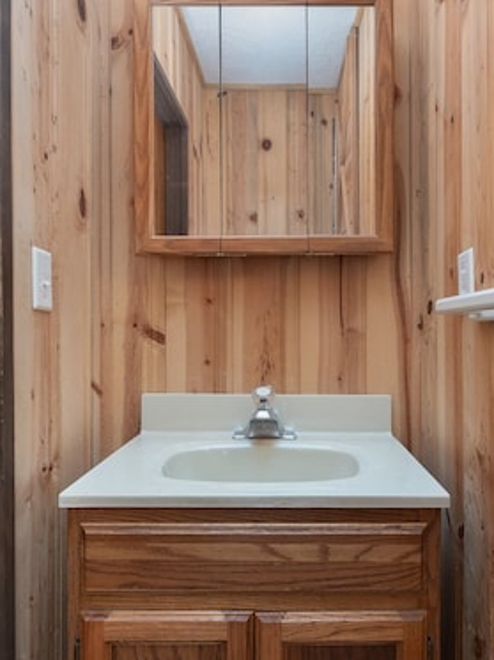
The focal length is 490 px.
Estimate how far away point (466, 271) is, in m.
0.989
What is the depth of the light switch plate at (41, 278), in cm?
98.0
